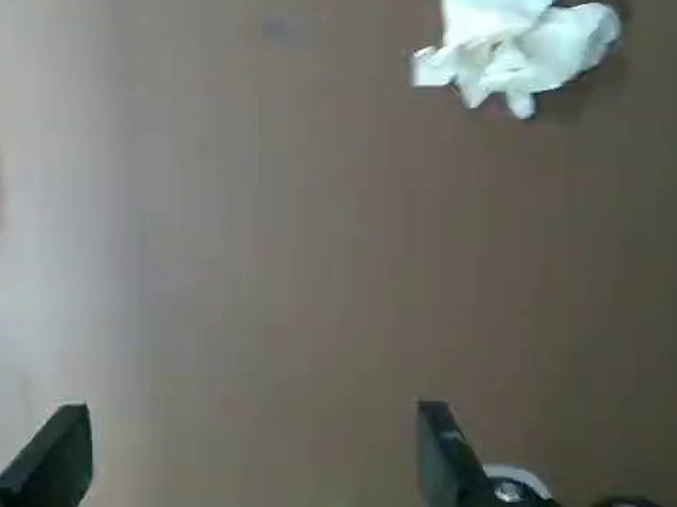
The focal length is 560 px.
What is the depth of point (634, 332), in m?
0.642
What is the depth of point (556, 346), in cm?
64.5
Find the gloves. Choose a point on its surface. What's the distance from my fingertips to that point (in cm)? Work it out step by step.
Where the fingertips would meet: at (258, 408), depth ≈ 15.6 cm
Gloves: at (516, 39), depth ≈ 58.8 cm
Ahead = object depth - fingertip depth = 58.8 - 15.6 = 43.2 cm
Right of the fingertips ≈ 25.0 cm
Down from the fingertips ≈ -24.0 cm
Distance = √(ahead² + right² + down²) = √(43.2² + 25.0² + (-24.0)²) = 55.4 cm
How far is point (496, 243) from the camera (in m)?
0.627
